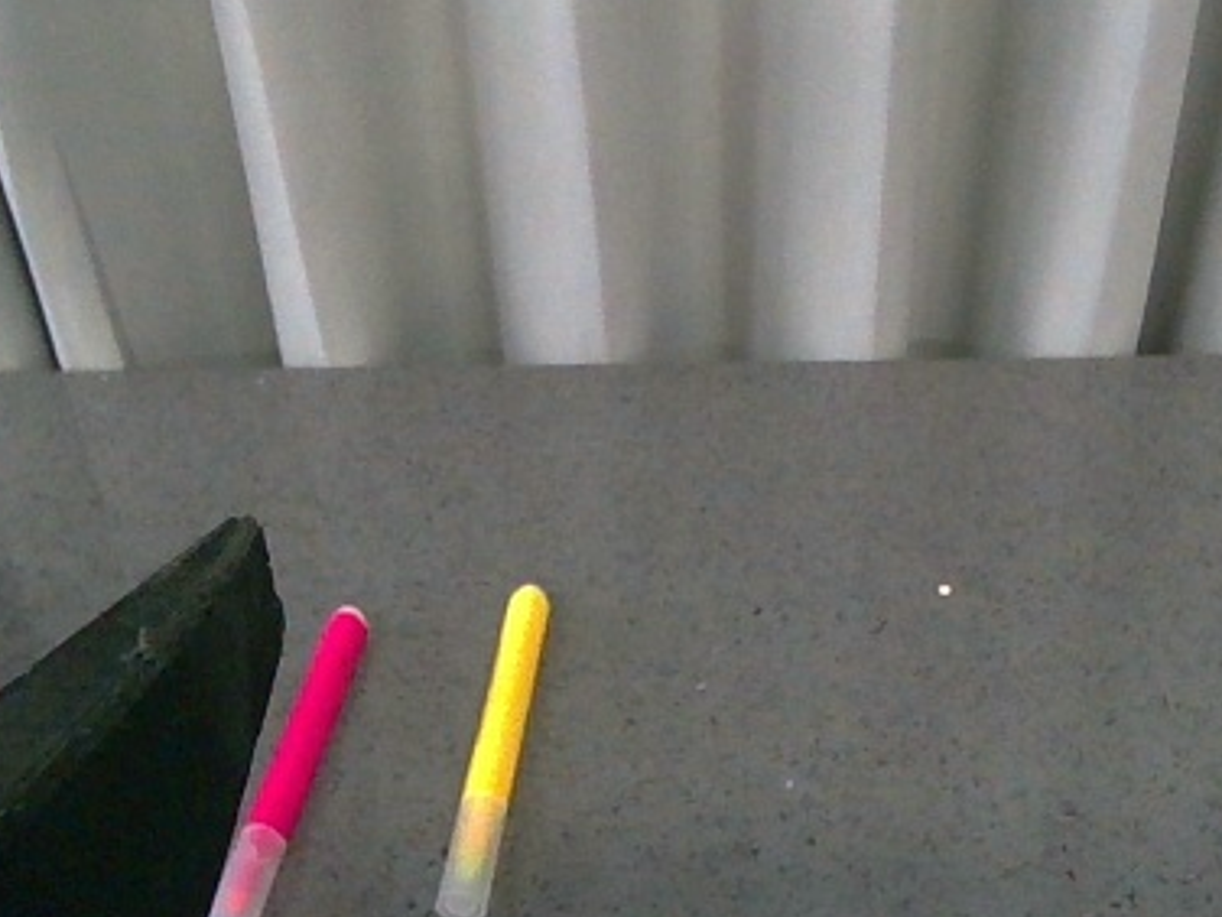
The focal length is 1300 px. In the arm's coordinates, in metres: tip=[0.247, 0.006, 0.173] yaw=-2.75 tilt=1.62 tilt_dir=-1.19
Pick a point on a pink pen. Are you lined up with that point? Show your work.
Pink pen: at (277, 808)
Going straight down, the gripper lands: below the picture
Gap right in the picture ≈ -0.144 m
Gap up in the picture ≈ 0.209 m
Picture right, in the arm's axes = (cos(yaw), sin(yaw)) = (cos(-2.75), sin(-2.75)) = (-0.924, -0.382)
Picture up, in the arm's axes = (-sin(yaw), cos(yaw)) = (0.382, -0.924)
Move = gap right * picture right + gap up * picture up = -0.144 * (-0.924, -0.382) + 0.209 * (0.382, -0.924) = (0.213, -0.138) m
Target = tip + move = (0.247, 0.006) + (0.213, -0.138) = (0.460, -0.132) m
Length of the move = sqrt(0.213^2 + (-0.138)^2) = 0.254 m
Lined up (within 0.02 m)? 0.254 >= 0.02, so no
